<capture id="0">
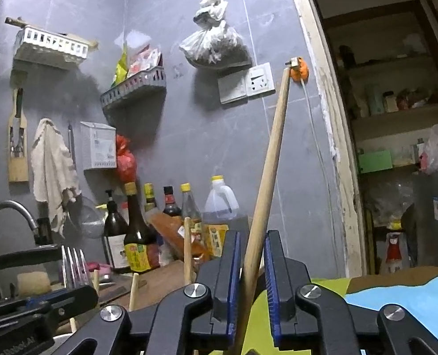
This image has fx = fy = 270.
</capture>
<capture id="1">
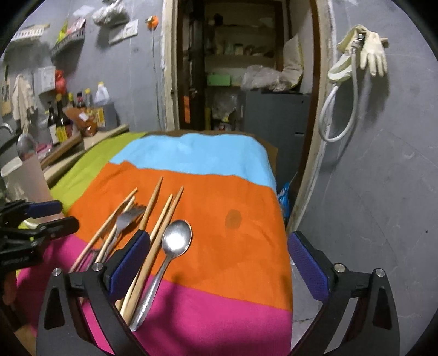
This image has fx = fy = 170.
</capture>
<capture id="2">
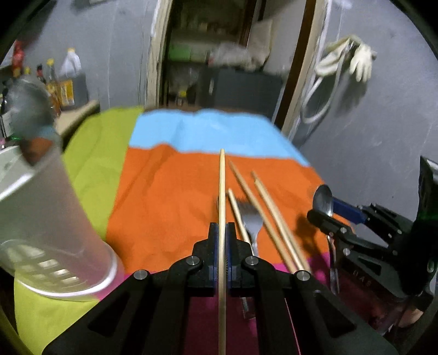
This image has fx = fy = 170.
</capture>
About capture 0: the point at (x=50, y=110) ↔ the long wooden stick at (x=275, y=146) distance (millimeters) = 866
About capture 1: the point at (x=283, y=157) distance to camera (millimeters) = 1130
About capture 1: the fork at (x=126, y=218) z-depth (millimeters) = 193
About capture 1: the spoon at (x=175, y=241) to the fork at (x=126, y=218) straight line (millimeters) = 76
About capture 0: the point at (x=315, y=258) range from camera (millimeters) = 684
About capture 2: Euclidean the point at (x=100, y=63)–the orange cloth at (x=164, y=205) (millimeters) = 650
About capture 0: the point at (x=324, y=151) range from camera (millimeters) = 664
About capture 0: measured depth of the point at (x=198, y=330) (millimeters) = 68
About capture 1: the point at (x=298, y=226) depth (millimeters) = 1040
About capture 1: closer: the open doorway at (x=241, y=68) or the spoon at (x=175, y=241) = spoon
